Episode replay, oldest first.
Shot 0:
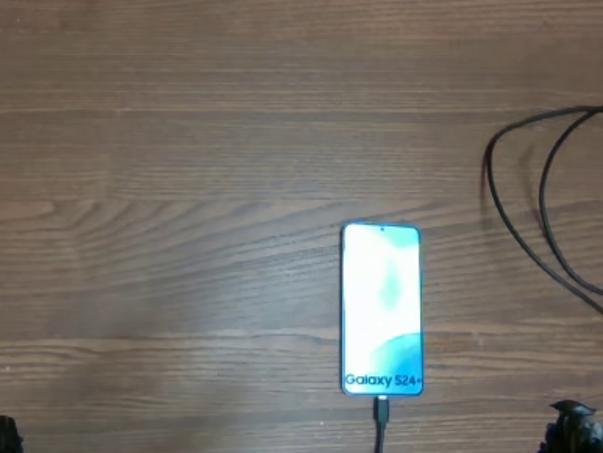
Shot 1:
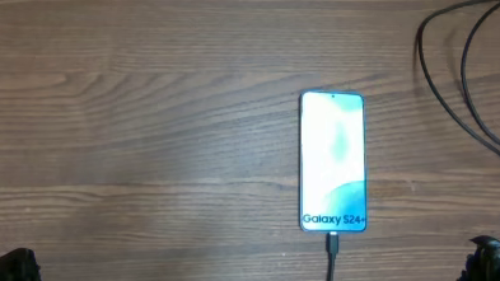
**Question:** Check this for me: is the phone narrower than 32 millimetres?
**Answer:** No

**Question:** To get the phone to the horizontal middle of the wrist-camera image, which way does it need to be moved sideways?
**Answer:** Left

